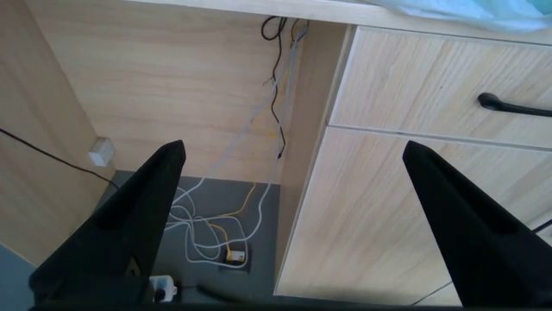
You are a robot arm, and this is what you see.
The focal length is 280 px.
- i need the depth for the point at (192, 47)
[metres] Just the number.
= 0.788
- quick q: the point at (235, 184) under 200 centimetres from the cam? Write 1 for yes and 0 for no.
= 1
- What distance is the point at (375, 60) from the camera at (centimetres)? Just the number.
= 30.7
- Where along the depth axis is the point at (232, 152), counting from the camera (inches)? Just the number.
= 44.0
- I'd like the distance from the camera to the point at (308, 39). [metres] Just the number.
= 0.643
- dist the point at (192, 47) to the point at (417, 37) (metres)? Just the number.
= 0.660
